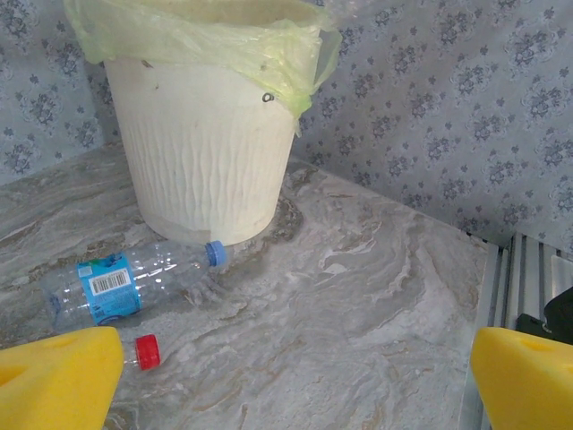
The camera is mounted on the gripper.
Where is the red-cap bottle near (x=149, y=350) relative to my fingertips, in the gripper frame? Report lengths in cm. 14.0 centimeters left, 19.0 centimeters down and 17.6 centimeters forward
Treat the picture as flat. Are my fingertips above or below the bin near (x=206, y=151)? below
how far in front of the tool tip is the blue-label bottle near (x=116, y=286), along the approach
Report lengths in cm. around 22.6 centimeters
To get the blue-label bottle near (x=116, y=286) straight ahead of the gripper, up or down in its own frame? down
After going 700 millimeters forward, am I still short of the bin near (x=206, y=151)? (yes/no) no
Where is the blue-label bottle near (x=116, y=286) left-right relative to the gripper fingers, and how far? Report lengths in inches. 7.3 inches left
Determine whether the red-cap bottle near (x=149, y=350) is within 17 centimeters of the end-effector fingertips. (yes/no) no
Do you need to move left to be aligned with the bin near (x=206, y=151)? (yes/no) yes
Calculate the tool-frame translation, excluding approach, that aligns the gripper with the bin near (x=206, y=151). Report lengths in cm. 9.9 centimeters left and 3.3 centimeters down
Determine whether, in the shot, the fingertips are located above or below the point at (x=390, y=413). above
